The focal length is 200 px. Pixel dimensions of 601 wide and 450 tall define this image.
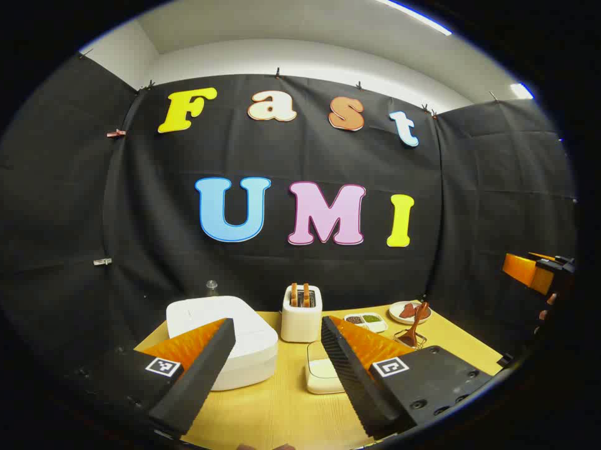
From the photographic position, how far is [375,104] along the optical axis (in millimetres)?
931

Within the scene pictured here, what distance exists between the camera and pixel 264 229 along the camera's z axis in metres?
0.838

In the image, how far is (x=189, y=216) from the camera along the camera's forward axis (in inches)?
30.99

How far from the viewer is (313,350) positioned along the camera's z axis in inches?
20.59

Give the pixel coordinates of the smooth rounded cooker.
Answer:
(227, 341)

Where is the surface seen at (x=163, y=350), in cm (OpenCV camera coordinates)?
(-7.3, 8.0, 6.9)

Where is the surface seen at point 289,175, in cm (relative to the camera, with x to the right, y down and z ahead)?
(-4.5, -24.7, 86.1)

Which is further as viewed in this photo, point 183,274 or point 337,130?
point 337,130

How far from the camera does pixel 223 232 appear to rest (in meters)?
0.809

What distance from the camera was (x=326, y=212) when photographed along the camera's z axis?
0.879 meters

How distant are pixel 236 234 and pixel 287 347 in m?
0.547

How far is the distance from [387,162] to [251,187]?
70.1cm

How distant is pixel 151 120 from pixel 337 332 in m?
1.241

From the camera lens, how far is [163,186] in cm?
76.1

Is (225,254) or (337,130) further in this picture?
(337,130)

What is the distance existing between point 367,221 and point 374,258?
0.202m

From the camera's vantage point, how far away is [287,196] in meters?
0.857
